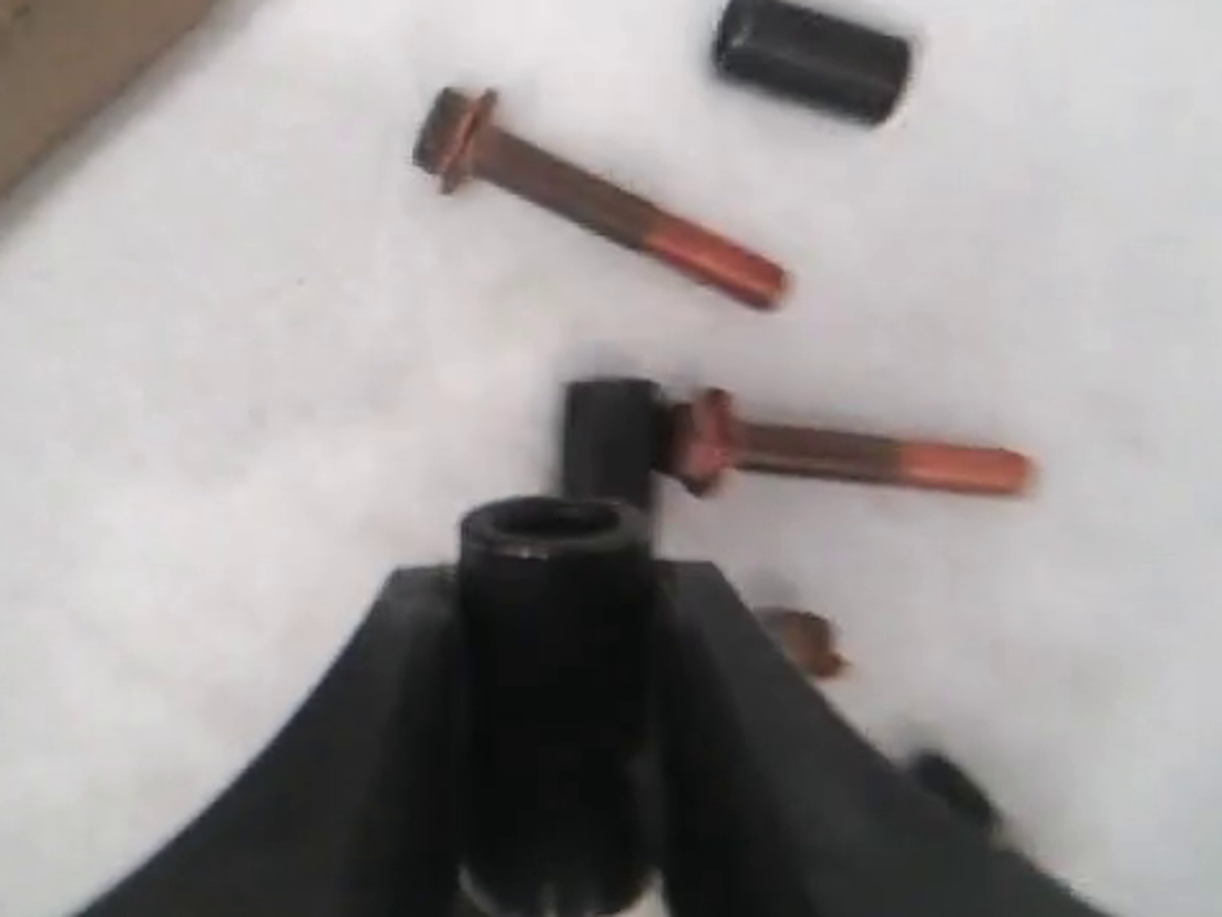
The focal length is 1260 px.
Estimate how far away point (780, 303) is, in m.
0.202
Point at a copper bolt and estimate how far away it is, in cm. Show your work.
Pixel: (462, 147)
Edges: (423, 125), (732, 241)
Apparent size = √((732 − 423)² + (241 − 125)²) = 330 px
Actual size ≈ 5.2 cm
Depth = focal length × actual size / apparent size = 1260 × 5.2 / 330 = 19.9 cm
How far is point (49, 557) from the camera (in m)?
0.192
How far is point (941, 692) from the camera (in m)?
0.218
